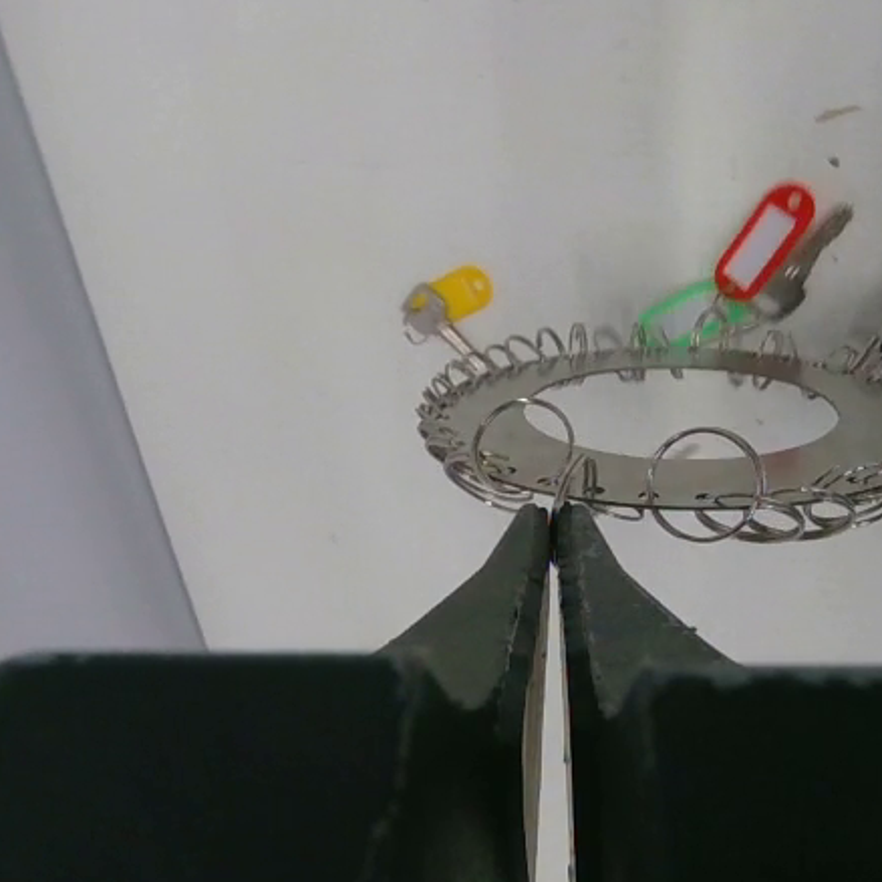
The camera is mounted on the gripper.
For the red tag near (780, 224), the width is 2 cm.
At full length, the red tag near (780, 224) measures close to 5 cm.
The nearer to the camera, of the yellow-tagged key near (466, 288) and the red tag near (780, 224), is the red tag.
